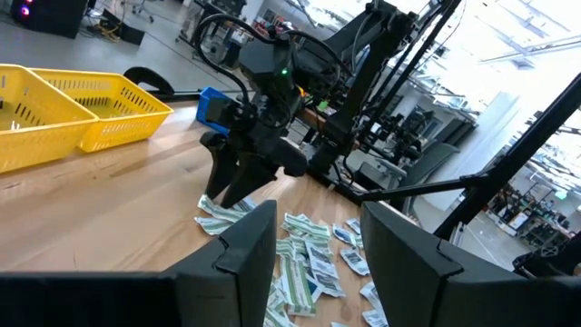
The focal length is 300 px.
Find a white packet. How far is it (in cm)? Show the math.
Position in the image: (356, 262)
Edges: (344, 250), (367, 274)
Apparent span = sqrt((367 - 344)^2 + (274 - 250)^2) = 33 px
Actual span: about 5.3 cm
Depth = focal length * actual span / apparent span = 300 * 5.3 / 33 = 48.2 cm
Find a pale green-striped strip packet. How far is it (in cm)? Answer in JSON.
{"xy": [295, 284], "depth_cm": 35.9}
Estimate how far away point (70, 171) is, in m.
0.321
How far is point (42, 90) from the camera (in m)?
0.328
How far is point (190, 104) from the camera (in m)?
0.711
